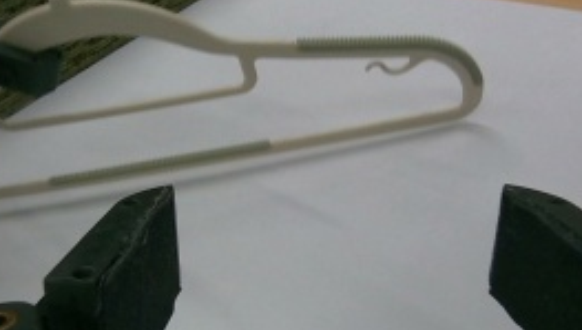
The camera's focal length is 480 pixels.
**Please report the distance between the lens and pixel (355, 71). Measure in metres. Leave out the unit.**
0.38

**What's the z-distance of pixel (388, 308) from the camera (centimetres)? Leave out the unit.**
22

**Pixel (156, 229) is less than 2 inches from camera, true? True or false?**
False

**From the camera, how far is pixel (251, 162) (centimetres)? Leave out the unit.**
32

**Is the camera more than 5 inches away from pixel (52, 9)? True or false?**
True

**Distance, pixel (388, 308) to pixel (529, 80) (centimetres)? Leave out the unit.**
20

